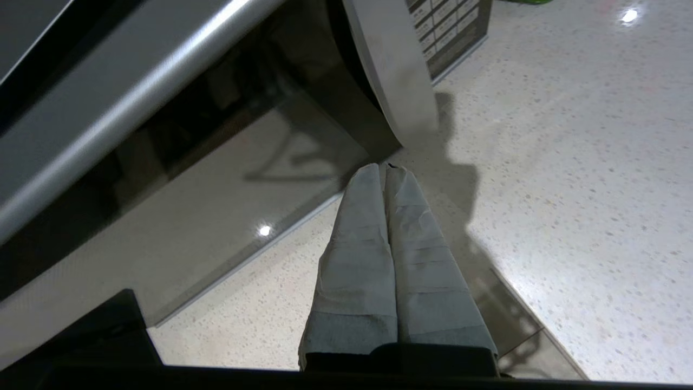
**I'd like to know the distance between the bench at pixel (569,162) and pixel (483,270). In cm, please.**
About 13.4 centimetres.

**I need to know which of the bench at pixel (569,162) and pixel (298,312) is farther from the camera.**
Pixel (298,312).

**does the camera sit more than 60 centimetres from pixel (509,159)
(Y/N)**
N.

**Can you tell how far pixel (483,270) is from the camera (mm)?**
About 349 millimetres.

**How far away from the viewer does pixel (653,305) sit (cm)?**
About 30.6 centimetres.

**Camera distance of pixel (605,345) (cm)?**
About 31.3 centimetres.

